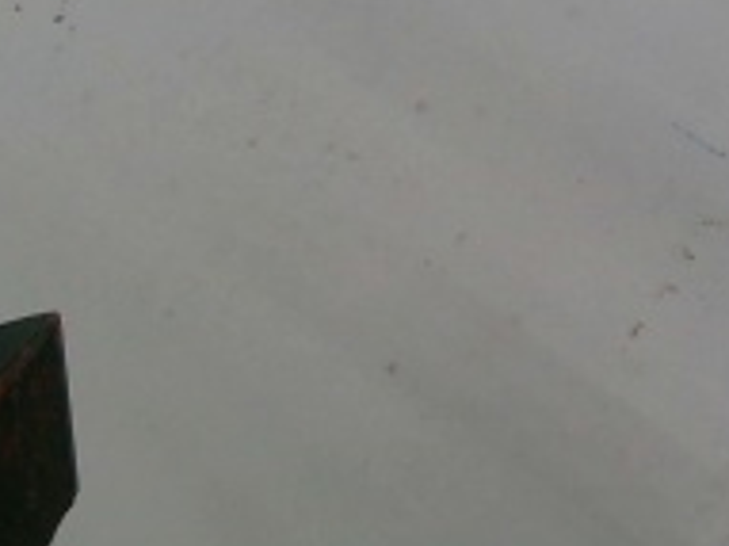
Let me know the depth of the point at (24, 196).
0.234 m
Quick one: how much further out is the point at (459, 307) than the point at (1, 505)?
0.129 m
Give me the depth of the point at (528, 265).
0.209 m
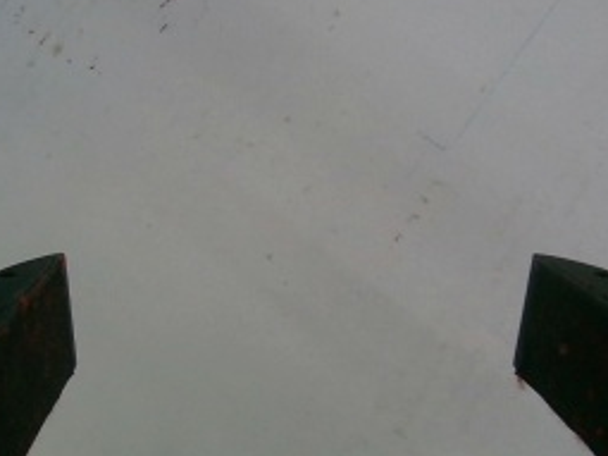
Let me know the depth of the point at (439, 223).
0.247 m
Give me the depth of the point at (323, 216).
0.249 m
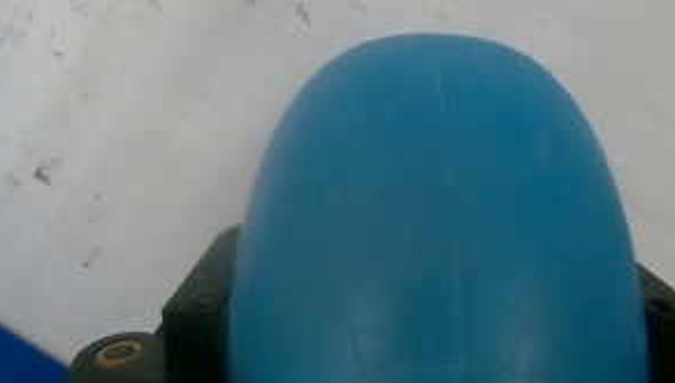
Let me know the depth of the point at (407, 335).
0.062 m
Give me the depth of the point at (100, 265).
0.228 m
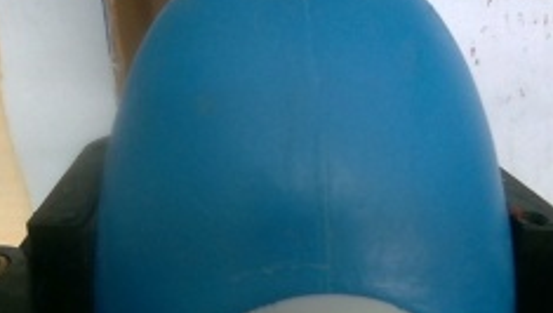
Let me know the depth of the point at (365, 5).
0.080 m
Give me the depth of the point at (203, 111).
0.071 m
